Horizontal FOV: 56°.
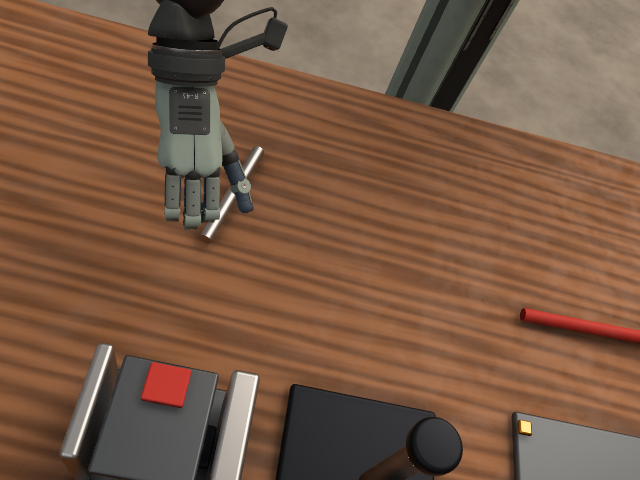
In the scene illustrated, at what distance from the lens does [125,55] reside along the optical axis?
816 millimetres

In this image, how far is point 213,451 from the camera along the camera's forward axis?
51.6 centimetres

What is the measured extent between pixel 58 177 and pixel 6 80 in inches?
6.39

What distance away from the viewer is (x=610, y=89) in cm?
234.9

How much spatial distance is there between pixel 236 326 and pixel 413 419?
21.2cm

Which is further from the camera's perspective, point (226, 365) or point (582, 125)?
point (582, 125)

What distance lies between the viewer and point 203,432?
482mm

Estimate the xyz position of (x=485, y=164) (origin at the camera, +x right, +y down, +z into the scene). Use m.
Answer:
(0.237, -0.108, 0.864)

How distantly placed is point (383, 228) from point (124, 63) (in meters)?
0.410

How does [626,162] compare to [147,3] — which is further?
[147,3]

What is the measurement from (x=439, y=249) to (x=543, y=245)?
0.154 m

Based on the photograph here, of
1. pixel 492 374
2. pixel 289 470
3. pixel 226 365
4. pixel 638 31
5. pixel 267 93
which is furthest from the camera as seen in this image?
pixel 638 31

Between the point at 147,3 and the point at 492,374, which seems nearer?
the point at 492,374

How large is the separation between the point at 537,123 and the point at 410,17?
2.055 ft

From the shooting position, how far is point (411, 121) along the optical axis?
0.874 m

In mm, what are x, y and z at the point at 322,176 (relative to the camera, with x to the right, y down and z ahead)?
(3, -83, 786)

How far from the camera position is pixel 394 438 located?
618 mm

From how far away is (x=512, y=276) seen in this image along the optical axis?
2.535 feet

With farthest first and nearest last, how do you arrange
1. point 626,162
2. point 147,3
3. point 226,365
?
point 147,3, point 626,162, point 226,365

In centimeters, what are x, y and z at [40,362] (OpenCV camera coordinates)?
(-27.3, 12.0, 59.0)

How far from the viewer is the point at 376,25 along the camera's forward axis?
87.69 inches

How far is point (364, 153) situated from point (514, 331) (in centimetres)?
30.2

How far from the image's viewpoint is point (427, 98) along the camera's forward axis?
4.410 feet
